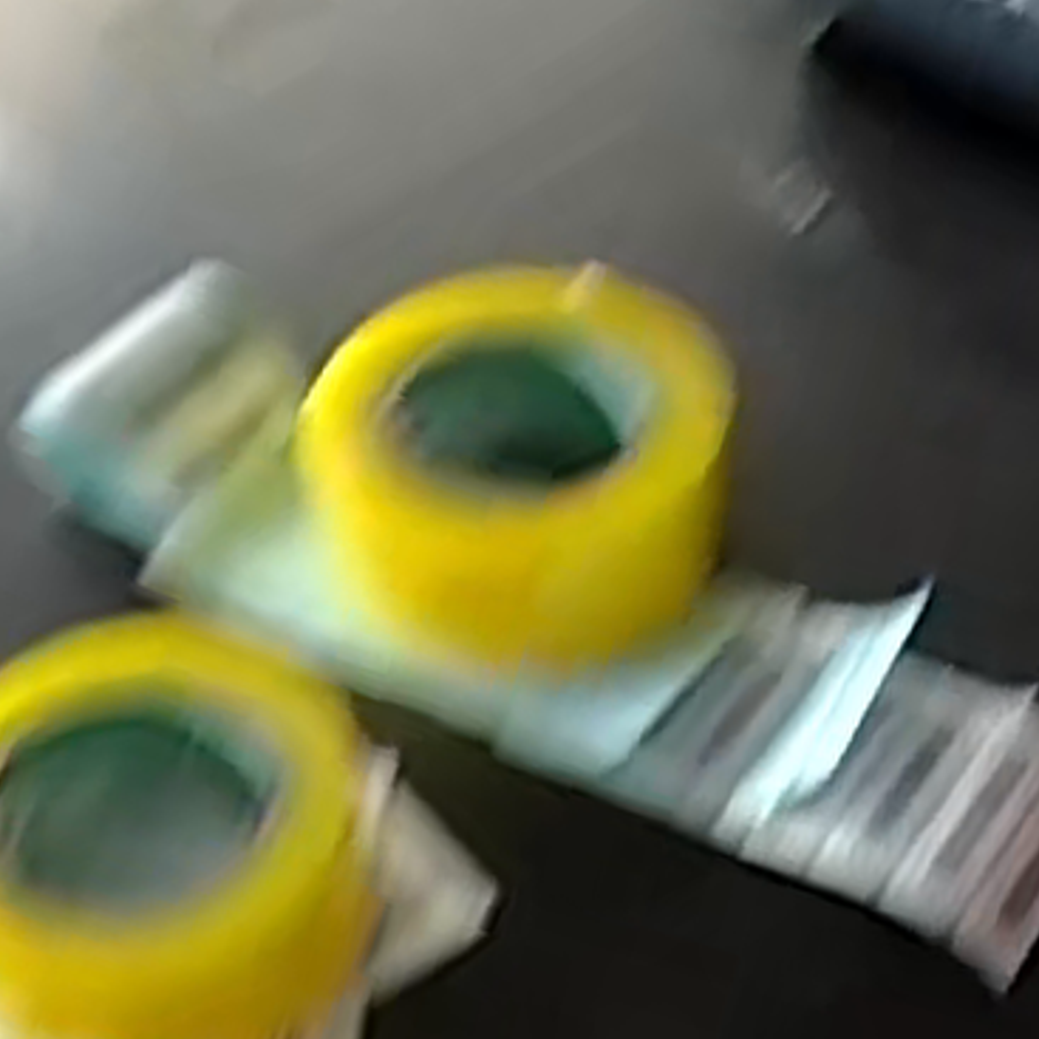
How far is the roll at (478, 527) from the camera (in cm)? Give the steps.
Edges: (294, 466), (730, 466)
Physical size ~ 13.5 cm
Apparent size = 730 - 294 = 436 px
Focal length ~ 2030 px
Distance from the camera = focal length * physical size / apparent size = 2030 * 13.5 / 436 = 62.9 cm
